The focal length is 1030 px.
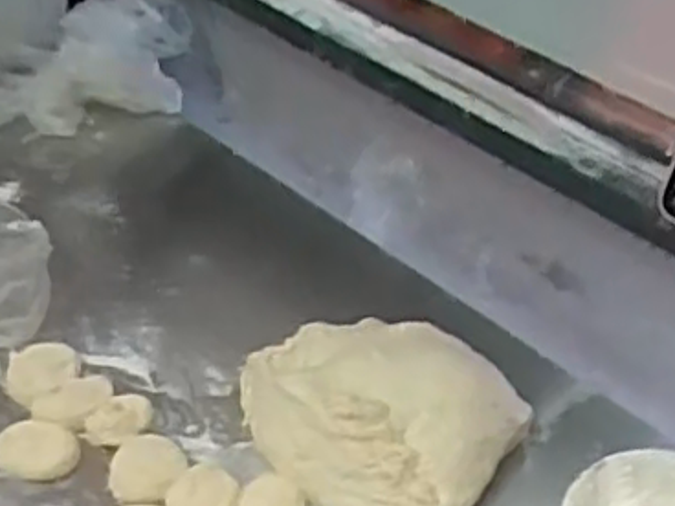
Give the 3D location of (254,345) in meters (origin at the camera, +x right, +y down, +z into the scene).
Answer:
(-0.063, 0.070, 0.783)

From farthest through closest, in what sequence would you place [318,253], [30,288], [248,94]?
1. [248,94]
2. [318,253]
3. [30,288]

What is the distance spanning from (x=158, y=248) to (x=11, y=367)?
0.188 metres

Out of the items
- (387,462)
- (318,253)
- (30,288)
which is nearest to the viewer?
(387,462)

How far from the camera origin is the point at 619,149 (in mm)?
707

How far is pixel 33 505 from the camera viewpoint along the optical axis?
2.172ft

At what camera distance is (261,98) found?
3.204 feet

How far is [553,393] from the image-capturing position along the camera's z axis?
74.5cm

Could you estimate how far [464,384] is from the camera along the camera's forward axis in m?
0.667

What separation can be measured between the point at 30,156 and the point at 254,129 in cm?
21.0

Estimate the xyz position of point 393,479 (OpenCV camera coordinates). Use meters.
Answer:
(0.035, 0.142, 0.643)

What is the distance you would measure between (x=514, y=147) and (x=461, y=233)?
0.144m

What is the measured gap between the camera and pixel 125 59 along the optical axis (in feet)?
3.444

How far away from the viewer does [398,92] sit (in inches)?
30.79

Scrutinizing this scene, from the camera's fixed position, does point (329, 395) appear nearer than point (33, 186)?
Yes

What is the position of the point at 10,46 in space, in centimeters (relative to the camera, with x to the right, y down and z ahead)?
(-32.8, -20.7, 105.4)

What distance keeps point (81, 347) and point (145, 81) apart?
1.122 feet

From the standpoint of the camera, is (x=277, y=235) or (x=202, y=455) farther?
(x=277, y=235)

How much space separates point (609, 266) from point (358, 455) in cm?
22.8

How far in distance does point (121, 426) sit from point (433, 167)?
0.321m

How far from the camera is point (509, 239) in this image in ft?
2.674

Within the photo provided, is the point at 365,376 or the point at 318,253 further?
the point at 318,253

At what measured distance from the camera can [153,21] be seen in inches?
40.81
